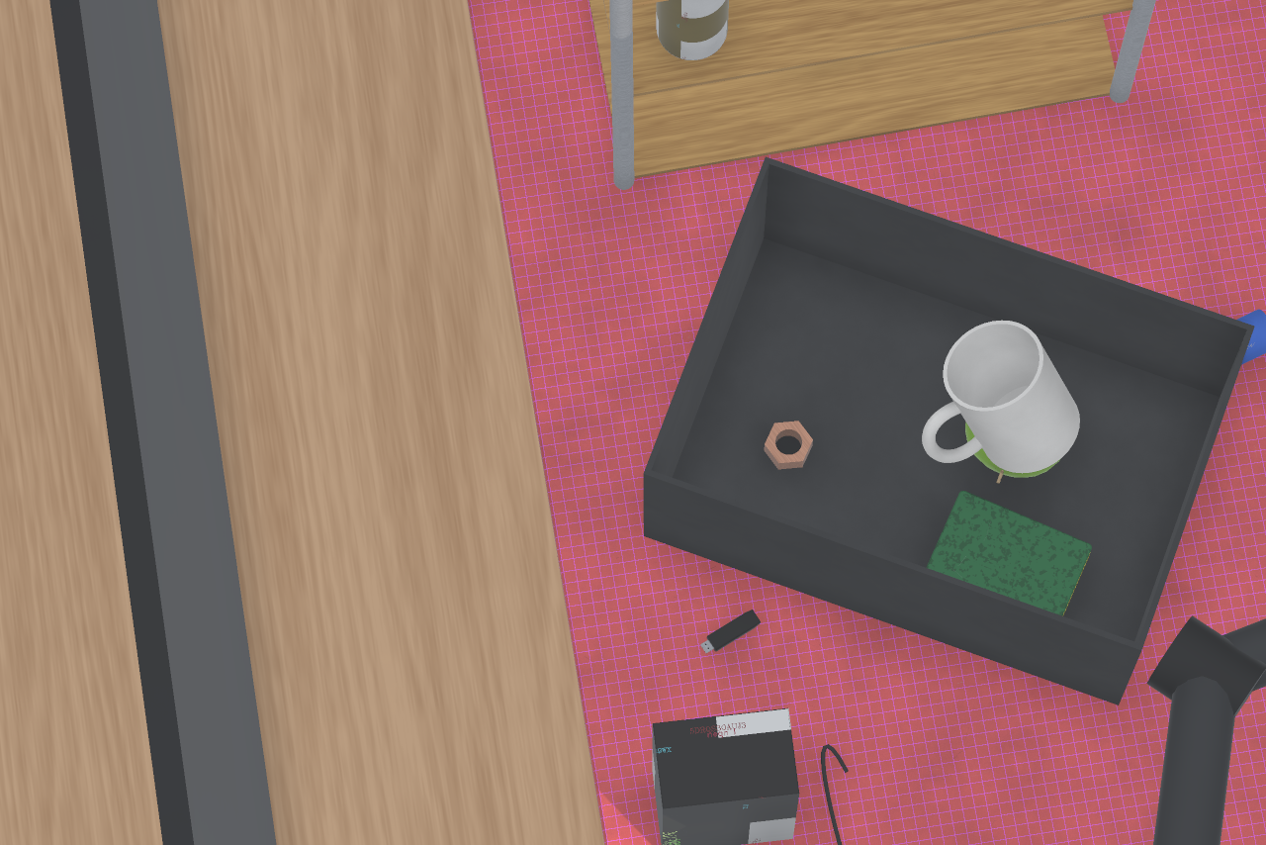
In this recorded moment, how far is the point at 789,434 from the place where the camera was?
3486 millimetres

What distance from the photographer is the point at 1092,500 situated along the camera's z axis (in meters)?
3.473

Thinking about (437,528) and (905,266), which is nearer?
(905,266)

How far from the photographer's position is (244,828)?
358.8 cm

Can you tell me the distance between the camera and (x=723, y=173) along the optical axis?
355.4 centimetres

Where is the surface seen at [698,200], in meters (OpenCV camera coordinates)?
(0.051, -0.172, 3.547)

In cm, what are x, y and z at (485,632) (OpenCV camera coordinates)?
(-13.3, 18.9, 410.9)

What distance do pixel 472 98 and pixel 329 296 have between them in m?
0.233

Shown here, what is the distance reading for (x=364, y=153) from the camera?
4.242m

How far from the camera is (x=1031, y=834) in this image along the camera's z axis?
3401 millimetres

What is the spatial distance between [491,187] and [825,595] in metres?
0.909

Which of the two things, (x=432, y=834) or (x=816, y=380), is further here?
(x=432, y=834)

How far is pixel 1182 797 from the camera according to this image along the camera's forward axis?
10.224 feet

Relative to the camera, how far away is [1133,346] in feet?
11.352

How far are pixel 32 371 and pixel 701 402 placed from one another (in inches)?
35.94

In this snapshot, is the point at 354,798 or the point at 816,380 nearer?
the point at 816,380

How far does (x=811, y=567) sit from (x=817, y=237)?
27.2 cm
